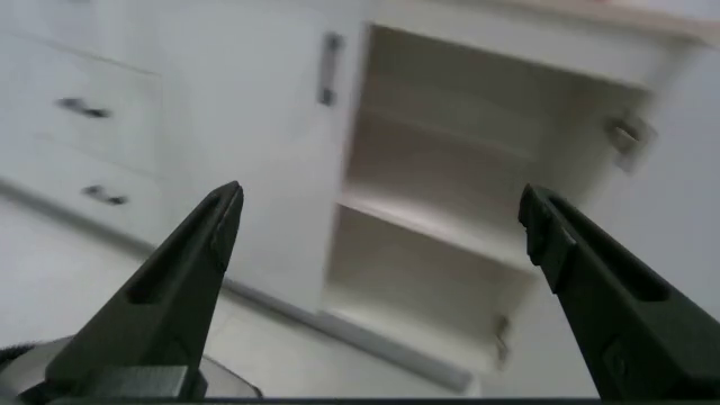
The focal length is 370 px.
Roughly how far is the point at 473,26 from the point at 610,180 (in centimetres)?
26.3

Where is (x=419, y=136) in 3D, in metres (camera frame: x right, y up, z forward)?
(0.149, 0.161, 0.899)

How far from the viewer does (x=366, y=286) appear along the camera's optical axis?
84.2 cm

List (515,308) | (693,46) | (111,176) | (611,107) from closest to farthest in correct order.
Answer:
(693,46) < (611,107) < (515,308) < (111,176)

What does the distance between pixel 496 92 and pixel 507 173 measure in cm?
21.3

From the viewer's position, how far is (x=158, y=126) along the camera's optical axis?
712mm

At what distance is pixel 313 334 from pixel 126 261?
1.763 ft

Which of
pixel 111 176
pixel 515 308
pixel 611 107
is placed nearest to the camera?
pixel 611 107

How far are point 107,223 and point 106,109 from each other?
32.8 cm

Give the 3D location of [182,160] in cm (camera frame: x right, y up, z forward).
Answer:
(-34.6, 8.4, 72.8)

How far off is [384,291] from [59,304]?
0.746m

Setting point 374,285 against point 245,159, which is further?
point 374,285

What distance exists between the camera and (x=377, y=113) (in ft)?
3.314

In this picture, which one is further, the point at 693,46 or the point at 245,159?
the point at 245,159

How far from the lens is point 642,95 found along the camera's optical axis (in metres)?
0.451

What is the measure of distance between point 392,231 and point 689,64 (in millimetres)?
682

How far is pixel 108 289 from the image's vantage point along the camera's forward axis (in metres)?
0.893

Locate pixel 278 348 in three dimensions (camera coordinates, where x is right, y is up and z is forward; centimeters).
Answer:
(-17.8, -32.7, 82.9)

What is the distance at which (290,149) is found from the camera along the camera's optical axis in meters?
0.620

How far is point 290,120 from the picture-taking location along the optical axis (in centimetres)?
59.6

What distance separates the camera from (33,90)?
2.664 feet

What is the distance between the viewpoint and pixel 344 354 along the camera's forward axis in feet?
2.740

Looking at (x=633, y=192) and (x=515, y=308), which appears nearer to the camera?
(x=633, y=192)
